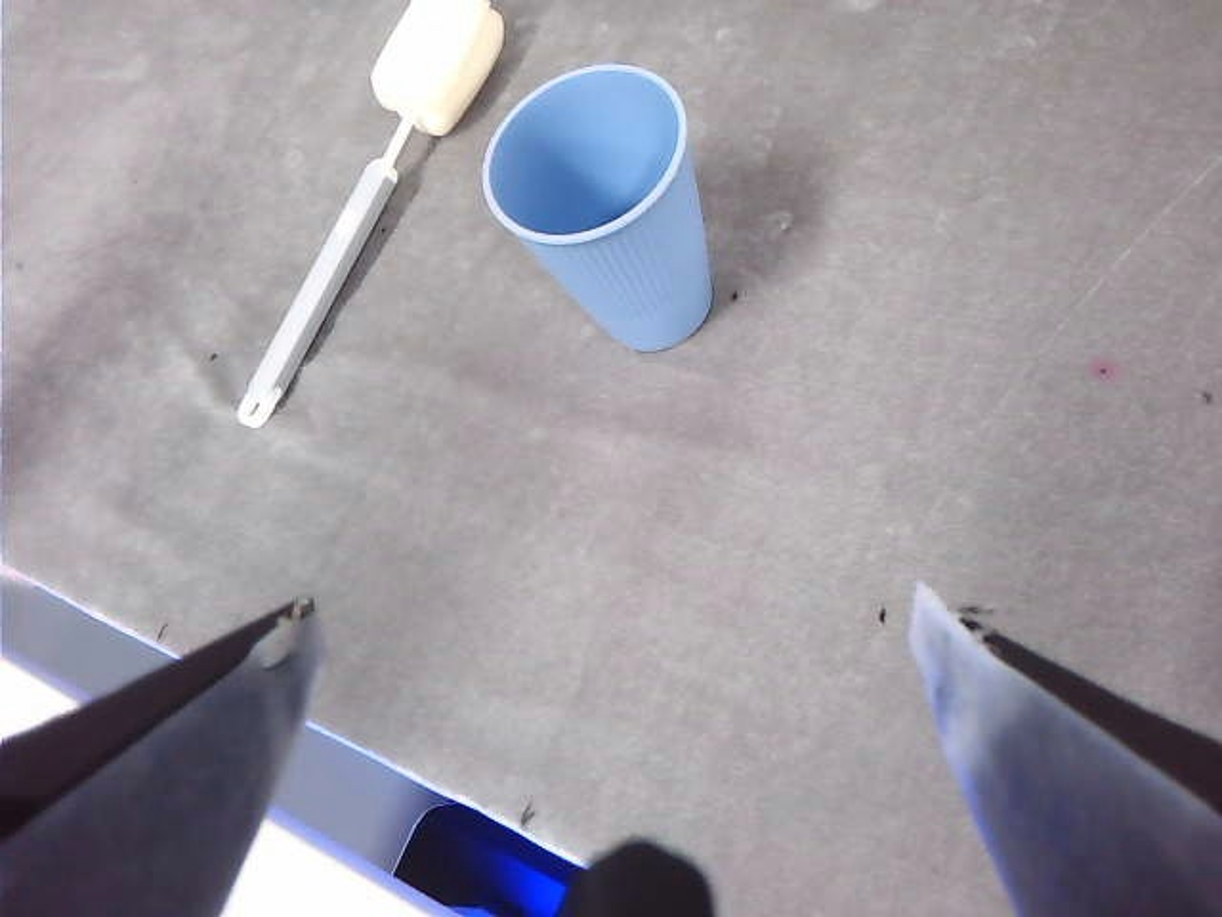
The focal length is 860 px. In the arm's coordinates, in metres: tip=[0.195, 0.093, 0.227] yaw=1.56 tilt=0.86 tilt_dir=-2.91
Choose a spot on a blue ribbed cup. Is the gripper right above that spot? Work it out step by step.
Blue ribbed cup: at (587, 163)
Spot straight below the gripper: (776, 779)
Gap right in the picture ≈ -0.058 m
Gap up in the picture ≈ 0.247 m
Picture right, in the arm's axes = (cos(yaw), sin(yaw)) = (cos(1.56), sin(1.56)) = (0.011, 1.000)
Picture up, in the arm's axes = (-sin(yaw), cos(yaw)) = (-1.000, 0.011)
Move = gap right · picture right + gap up · picture up = -0.058 · (0.011, 1.000) + 0.247 · (-1.000, 0.011) = (-0.248, -0.055) m
Target = tip + move = (0.195, 0.093) + (-0.248, -0.055) = (-0.053, 0.038) m
Distance to move = √((-0.248)² + (-0.055)²) = 0.254 m
Lined up (within 0.02 m)? 0.254 ≥ 0.02, so no
